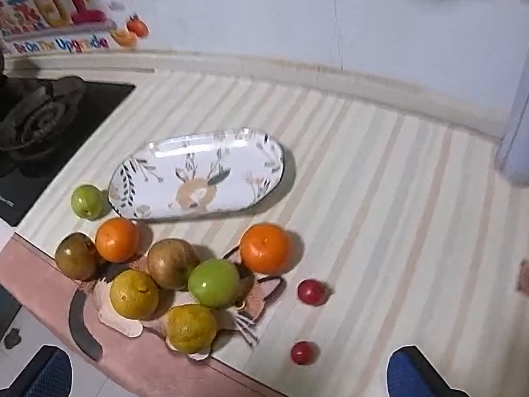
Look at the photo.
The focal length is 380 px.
Any idea how wide the yellow fruit located at (x=192, y=326) is? [mm]
56 millimetres
Depth to the red fruit located at (x=312, y=292), please. [mm]
423 millimetres
Tell me: the yellow fruit located at (x=192, y=326) or the oval plate located at (x=205, y=173), which is nearer the camera?
The yellow fruit
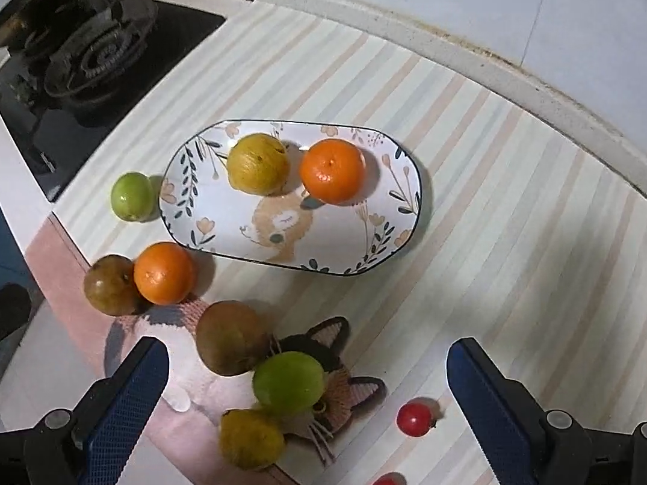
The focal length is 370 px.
Any idea how wide the orange located at (x=333, y=165) is? [mm]
59 millimetres
Depth to the lemon located at (x=256, y=165), please. [mm]
337 millimetres
Tell me: the plate located at (x=283, y=230) or the green fruit located at (x=286, y=382), which is nearer the camera?
The green fruit
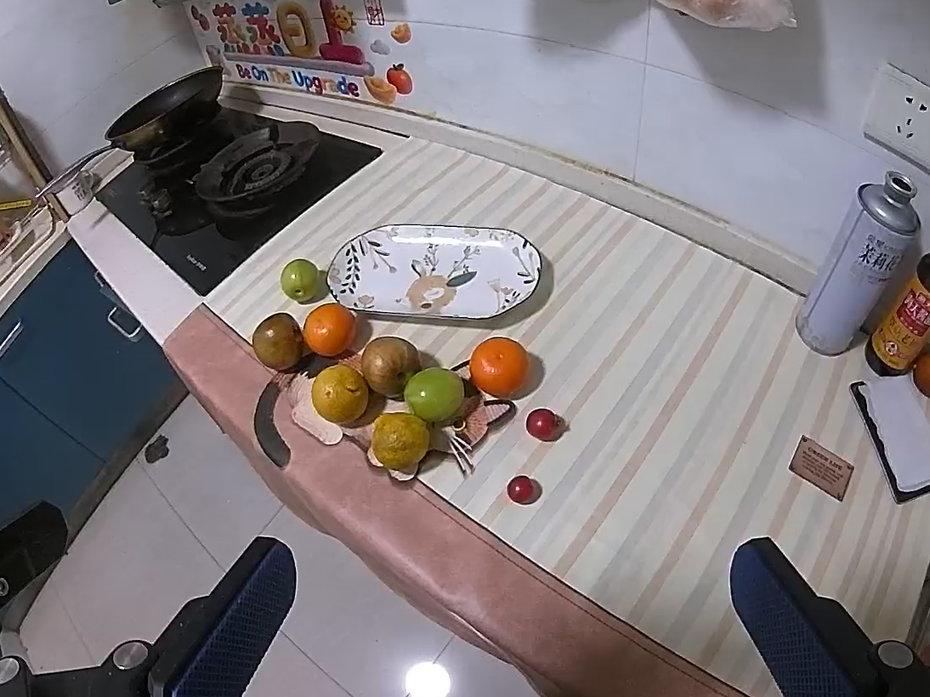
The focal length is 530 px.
Depth to the yellow fruit located at (x=338, y=391), please. [mm]
515 millimetres
Tell me: the red fruit located at (x=523, y=490) or the oval plate located at (x=456, y=272), which is nearer the camera?
The red fruit
